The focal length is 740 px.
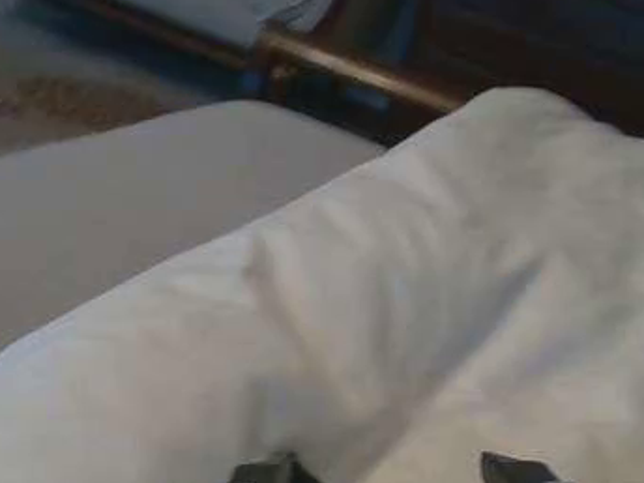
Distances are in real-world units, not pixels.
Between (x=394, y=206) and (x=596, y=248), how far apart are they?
23.0 cm

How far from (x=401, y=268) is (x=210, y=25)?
2643 millimetres

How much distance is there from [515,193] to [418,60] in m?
2.291

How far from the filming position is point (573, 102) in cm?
275.1

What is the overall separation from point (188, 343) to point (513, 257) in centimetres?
31.6

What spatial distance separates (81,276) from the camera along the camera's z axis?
72.4cm

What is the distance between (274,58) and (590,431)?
129.6 cm

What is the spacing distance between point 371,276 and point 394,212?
3.85 inches

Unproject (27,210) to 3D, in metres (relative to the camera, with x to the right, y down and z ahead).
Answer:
(-0.319, -0.032, 0.816)

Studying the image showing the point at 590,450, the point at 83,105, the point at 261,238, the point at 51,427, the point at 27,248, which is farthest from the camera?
the point at 83,105

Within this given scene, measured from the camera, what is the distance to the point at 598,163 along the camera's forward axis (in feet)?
3.408

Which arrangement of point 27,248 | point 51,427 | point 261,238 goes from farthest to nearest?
1. point 27,248
2. point 261,238
3. point 51,427

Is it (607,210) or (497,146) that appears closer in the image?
(607,210)

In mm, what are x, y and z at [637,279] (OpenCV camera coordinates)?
(260, 32, 598)

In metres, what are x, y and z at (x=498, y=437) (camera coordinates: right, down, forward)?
(0.092, 0.102, 0.374)

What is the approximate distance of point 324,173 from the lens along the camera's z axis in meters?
1.210

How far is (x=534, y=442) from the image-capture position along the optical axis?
372 millimetres

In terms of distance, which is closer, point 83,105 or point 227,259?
point 227,259

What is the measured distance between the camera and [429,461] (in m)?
0.339

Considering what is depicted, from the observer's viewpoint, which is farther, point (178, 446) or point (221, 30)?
point (221, 30)

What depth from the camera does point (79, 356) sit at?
10.13 inches

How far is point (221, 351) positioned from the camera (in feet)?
0.952

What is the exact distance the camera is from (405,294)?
42.3 centimetres
